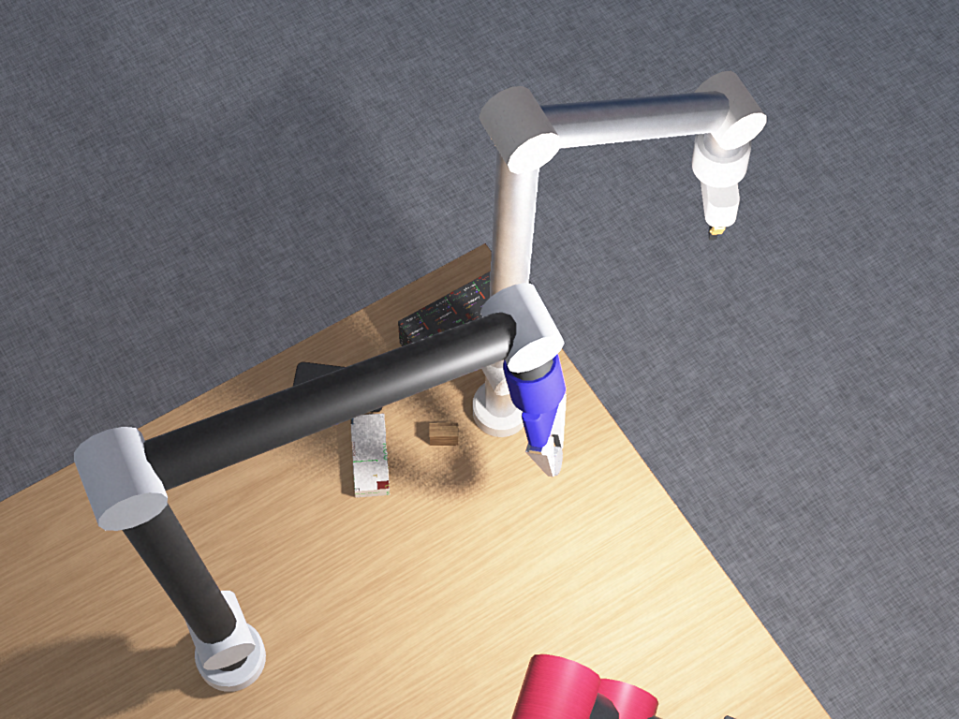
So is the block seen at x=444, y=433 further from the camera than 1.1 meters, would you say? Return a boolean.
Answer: true
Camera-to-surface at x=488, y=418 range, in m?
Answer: The surface at x=488, y=418 appears at a camera distance of 2.38 meters.
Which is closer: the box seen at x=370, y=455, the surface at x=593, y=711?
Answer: For the box seen at x=370, y=455 versus the surface at x=593, y=711, closer to the camera is the surface at x=593, y=711.
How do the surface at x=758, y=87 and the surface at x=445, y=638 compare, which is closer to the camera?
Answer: Of the surface at x=445, y=638 and the surface at x=758, y=87, the one nearer the lens is the surface at x=445, y=638.
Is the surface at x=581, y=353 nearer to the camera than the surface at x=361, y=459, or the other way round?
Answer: Of the surface at x=361, y=459 and the surface at x=581, y=353, the lower depth value goes to the surface at x=361, y=459.
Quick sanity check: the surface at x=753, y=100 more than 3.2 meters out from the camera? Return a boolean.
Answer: false
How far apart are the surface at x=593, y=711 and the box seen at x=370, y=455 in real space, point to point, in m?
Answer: The vector from the surface at x=593, y=711 to the box seen at x=370, y=455 has a length of 0.58 meters.
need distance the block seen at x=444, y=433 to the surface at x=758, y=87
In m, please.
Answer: The straight-line distance between the block seen at x=444, y=433 and the surface at x=758, y=87 is 1.80 meters.
